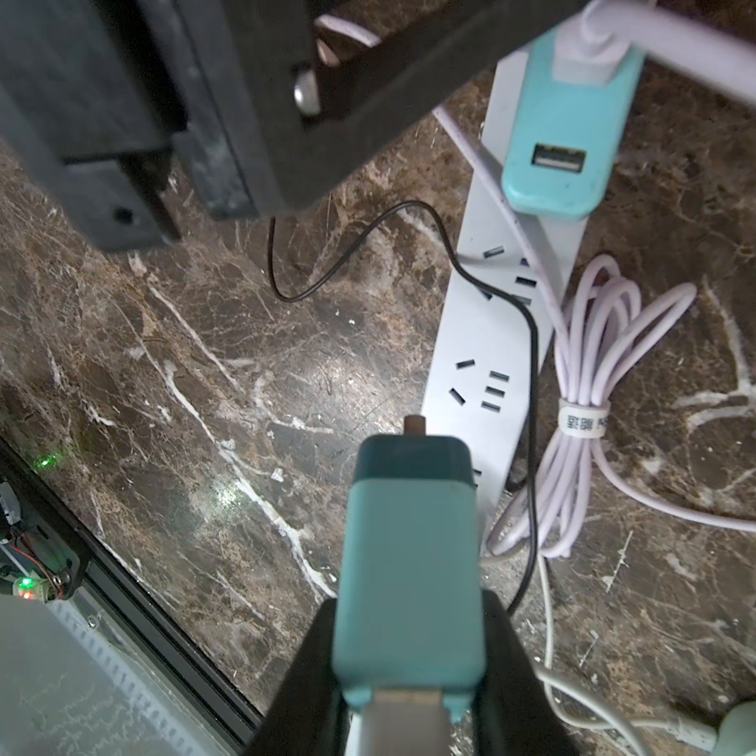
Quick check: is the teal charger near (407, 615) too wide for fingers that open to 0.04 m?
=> No
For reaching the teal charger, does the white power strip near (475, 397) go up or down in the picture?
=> Down
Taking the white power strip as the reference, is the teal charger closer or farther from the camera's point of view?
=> Closer
